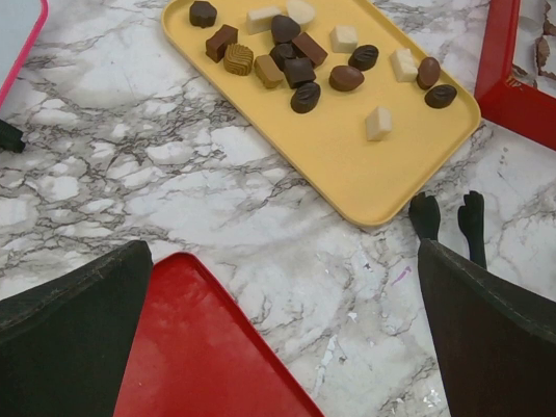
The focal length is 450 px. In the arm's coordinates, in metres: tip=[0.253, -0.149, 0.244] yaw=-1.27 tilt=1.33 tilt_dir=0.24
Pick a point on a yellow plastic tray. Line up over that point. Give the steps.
Yellow plastic tray: pixel (366, 174)
Where the gripper would land: (224, 343)
Error right in the image ≈ 0.125 m
Error up in the image ≈ 0.161 m
Image right, in the arm's axes = (cos(yaw), sin(yaw)) = (cos(-1.27), sin(-1.27)) = (0.296, -0.955)
Image up, in the arm's axes = (-sin(yaw), cos(yaw)) = (0.955, 0.296)
Move = error right * image right + error up * image up = 0.125 * (0.296, -0.955) + 0.161 * (0.955, 0.296) = (0.191, -0.072) m
New position = tip + move = (0.253, -0.149) + (0.191, -0.072) = (0.444, -0.221) m
Length of the move = sqrt(0.191^2 + (-0.072)^2) = 0.204 m
Lined up before the move (within 0.02 m)? 0.204 >= 0.02, so no
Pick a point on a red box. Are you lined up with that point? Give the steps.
Red box: pixel (528, 111)
Where the gripper would land: (224, 343)
Error right in the image ≈ 0.303 m
Error up in the image ≈ 0.240 m
Image right, in the arm's axes = (cos(yaw), sin(yaw)) = (cos(-1.27), sin(-1.27)) = (0.296, -0.955)
Image up, in the arm's axes = (-sin(yaw), cos(yaw)) = (0.955, 0.296)
Move = error right * image right + error up * image up = 0.303 * (0.296, -0.955) + 0.240 * (0.955, 0.296) = (0.319, -0.218) m
New position = tip + move = (0.253, -0.149) + (0.319, -0.218) = (0.572, -0.367) m
Length of the move = sqrt(0.319^2 + (-0.218)^2) = 0.386 m
Lined up (within 0.02 m)? 0.386 >= 0.02, so no
